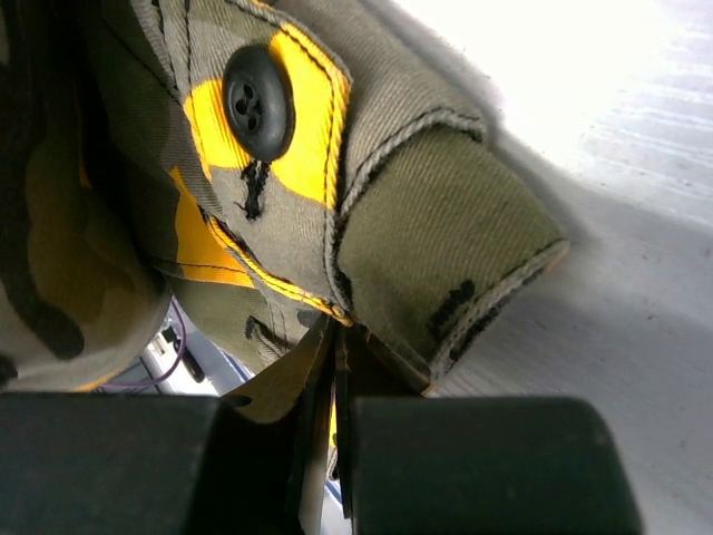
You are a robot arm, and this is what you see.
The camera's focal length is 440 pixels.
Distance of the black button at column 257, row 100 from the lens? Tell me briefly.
I'd estimate 69 mm.
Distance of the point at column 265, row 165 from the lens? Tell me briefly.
I'd estimate 78 mm.
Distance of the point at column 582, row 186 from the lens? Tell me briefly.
I'd estimate 64 mm.
